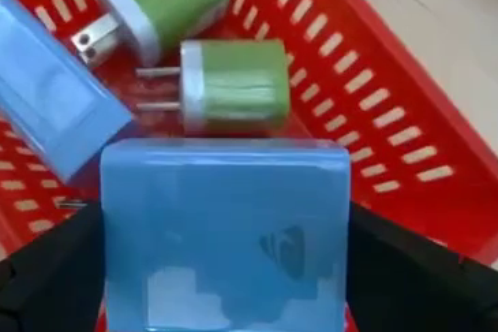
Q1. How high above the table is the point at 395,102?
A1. Around 1.8 in

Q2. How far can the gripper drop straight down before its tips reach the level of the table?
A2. Around 2.3 in

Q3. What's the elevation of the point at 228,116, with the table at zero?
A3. Around 1.2 in

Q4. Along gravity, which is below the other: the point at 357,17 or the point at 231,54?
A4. The point at 231,54

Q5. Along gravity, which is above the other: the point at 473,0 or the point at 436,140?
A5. The point at 436,140

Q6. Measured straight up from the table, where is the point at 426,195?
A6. Around 1.3 in

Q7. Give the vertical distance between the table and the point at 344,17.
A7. Around 2.0 in

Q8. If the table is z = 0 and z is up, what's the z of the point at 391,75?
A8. Around 2.0 in

